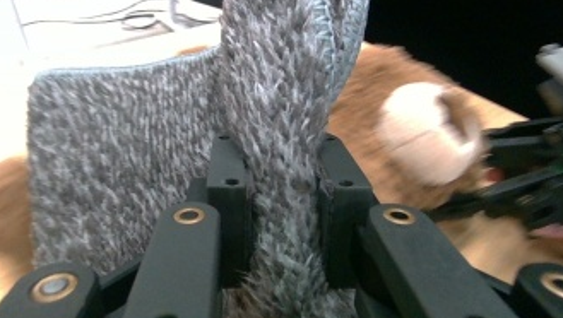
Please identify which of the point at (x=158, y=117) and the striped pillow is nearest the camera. No striped pillow in view, so I can't say.
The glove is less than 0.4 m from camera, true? No glove in view, so I can't say.
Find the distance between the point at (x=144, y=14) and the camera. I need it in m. Estimated at 2.076 m.
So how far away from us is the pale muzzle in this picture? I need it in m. Depth: 0.222 m.
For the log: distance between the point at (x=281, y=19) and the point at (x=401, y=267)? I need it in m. Roughly 0.066 m in a straight line.
